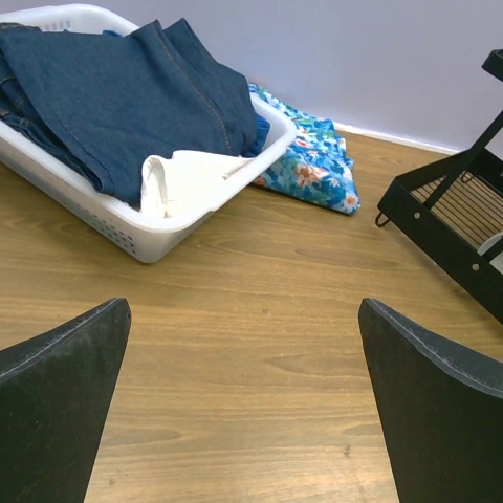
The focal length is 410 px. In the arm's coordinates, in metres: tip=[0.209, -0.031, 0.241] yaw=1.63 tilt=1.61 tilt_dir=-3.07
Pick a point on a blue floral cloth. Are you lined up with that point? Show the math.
Blue floral cloth: pixel (314, 170)
Where the gripper would land if lowered vertically: (169, 475)
Error right in the image ~ 0.134 m
Error up in the image ~ 0.373 m
Image right, in the arm's axes = (cos(yaw), sin(yaw)) = (cos(1.63), sin(1.63)) = (-0.059, 0.998)
Image up, in the arm's axes = (-sin(yaw), cos(yaw)) = (-0.998, -0.059)
Move = error right * image right + error up * image up = 0.134 * (-0.059, 0.998) + 0.373 * (-0.998, -0.059) = (-0.380, 0.112) m
New position = tip + move = (0.209, -0.031) + (-0.380, 0.112) = (-0.171, 0.081) m
Distance to move = sqrt((-0.380)**2 + 0.112**2) = 0.396 m
Lined up (within 0.02 m)? 0.396 >= 0.02, so no
